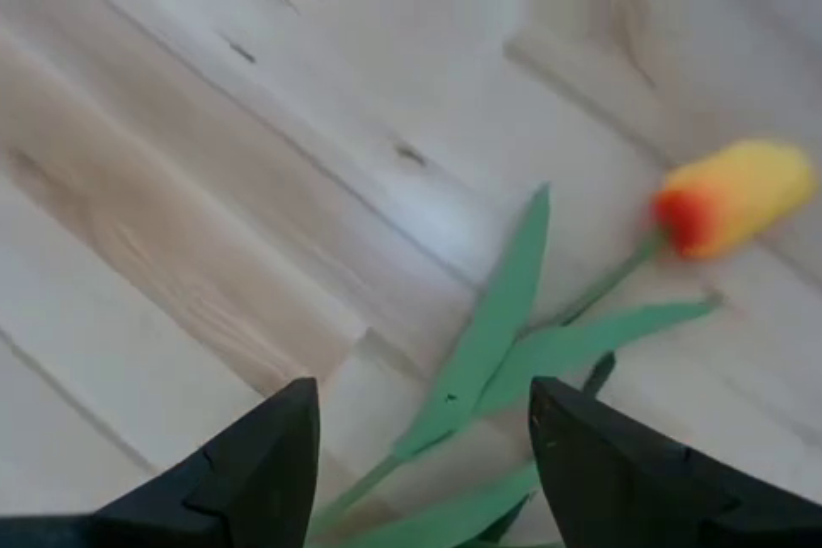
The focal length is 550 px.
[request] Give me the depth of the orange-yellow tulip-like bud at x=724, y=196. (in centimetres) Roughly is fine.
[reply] 17 cm.
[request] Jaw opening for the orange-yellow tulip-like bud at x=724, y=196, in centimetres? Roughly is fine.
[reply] 3 cm
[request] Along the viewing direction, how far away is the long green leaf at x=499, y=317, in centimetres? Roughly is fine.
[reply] 20 cm or so.
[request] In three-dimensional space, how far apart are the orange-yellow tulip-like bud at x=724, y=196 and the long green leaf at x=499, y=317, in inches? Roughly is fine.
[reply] Roughly 3 in.
